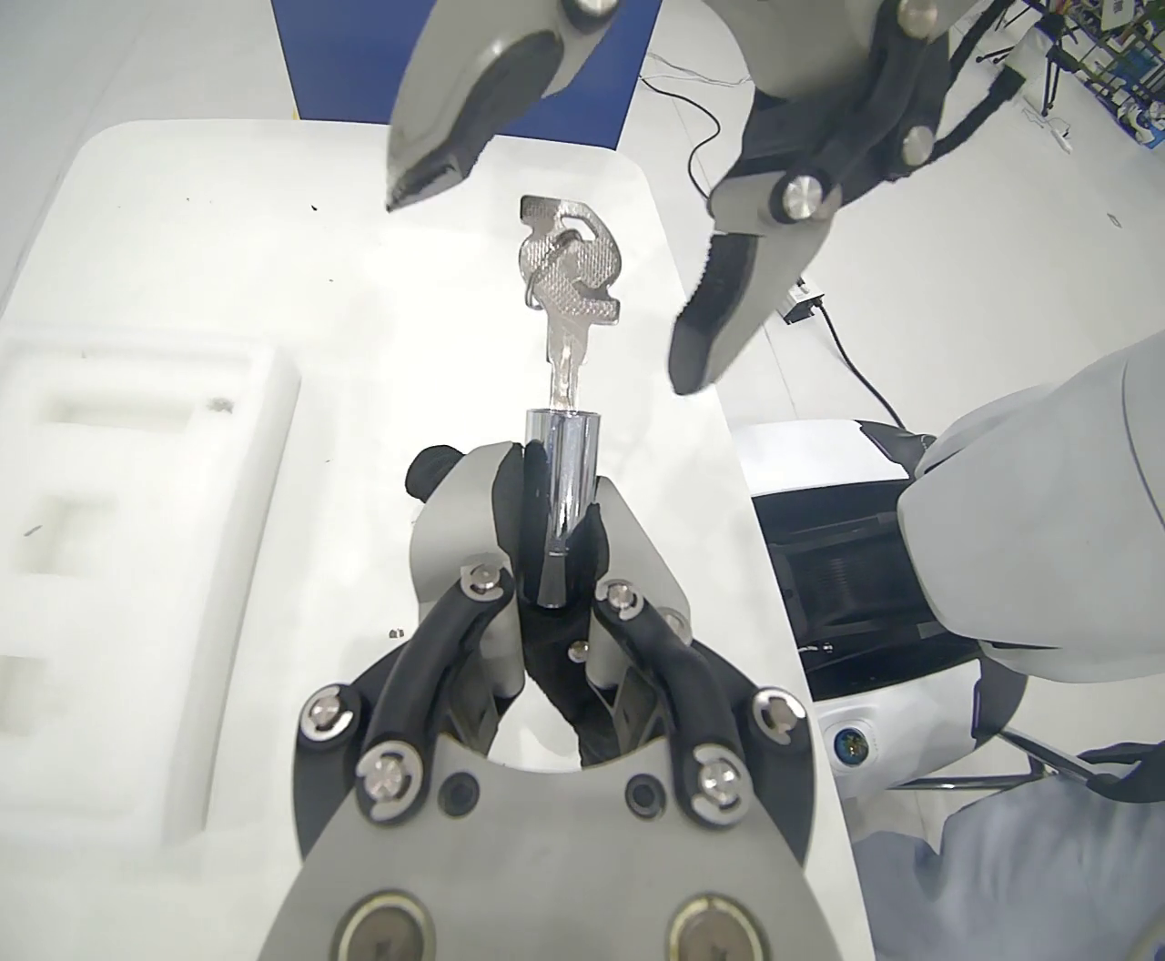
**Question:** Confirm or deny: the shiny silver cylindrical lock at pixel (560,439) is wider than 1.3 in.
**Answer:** no

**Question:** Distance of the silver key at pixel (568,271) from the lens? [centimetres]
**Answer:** around 10.6 cm

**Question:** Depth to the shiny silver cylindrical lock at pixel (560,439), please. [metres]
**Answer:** around 0.109 m

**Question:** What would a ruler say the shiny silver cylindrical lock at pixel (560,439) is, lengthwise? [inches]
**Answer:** around 2.0 in

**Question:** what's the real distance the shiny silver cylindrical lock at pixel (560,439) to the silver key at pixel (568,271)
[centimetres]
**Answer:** around 4.1 cm

